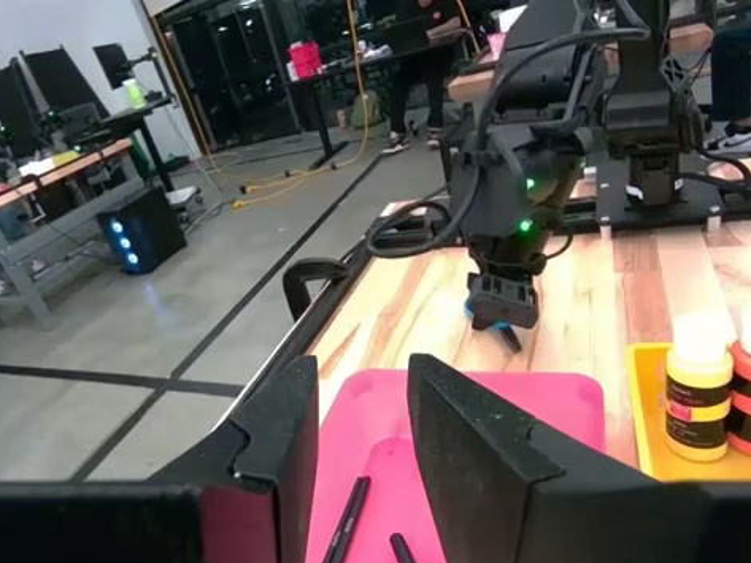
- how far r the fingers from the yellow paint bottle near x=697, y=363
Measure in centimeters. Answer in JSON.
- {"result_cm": 29.3}
